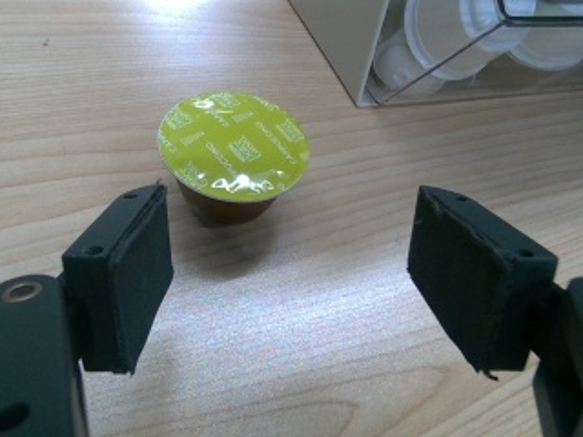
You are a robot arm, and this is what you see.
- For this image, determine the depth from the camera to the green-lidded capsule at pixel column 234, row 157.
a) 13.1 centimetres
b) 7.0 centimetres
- a
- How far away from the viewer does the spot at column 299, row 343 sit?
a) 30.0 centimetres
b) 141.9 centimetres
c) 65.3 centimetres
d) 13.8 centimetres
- d
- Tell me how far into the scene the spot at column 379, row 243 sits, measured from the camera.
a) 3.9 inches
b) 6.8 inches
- b
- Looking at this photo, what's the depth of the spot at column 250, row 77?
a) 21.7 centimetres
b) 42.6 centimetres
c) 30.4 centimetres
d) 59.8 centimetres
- a
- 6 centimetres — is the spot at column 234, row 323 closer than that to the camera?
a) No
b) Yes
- a
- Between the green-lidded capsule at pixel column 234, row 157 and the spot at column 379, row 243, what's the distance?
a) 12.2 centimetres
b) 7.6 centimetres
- b
